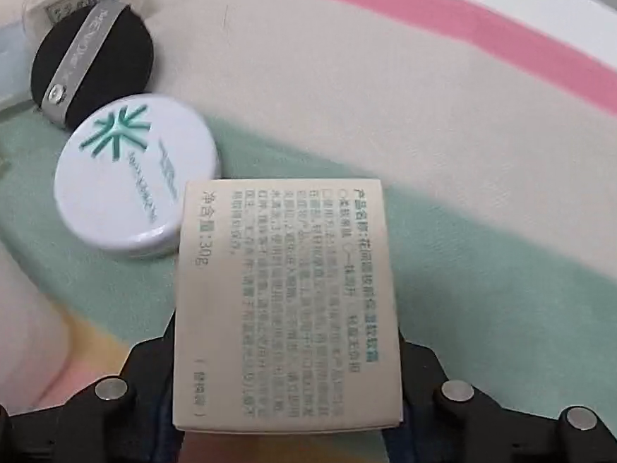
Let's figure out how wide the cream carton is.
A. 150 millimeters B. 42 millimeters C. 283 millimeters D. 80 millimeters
B
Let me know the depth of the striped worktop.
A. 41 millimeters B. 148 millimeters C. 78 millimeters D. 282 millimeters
B
